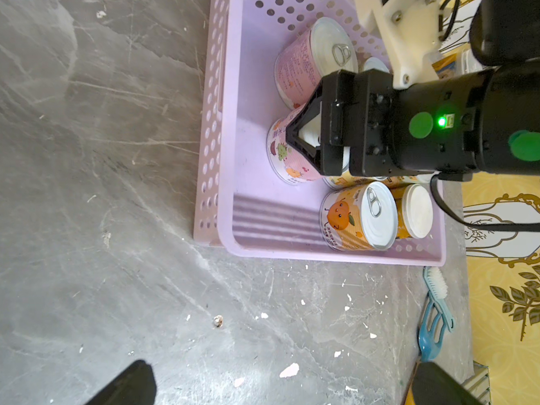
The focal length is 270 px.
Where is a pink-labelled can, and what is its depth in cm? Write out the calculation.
Location: (319, 53)
Endpoints: (275, 82), (349, 38)
Size in pixels = √((349 - 275)² + (82 - 38)²) = 86 px
Real size ≈ 9.6 cm
Depth = focal length · real size / size in pixels = 270 · 9.6 / 86 = 30.1 cm
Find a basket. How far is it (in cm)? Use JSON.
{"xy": [257, 215], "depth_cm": 28.7}
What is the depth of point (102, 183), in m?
0.203
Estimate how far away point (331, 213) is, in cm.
33.2
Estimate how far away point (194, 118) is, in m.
0.253
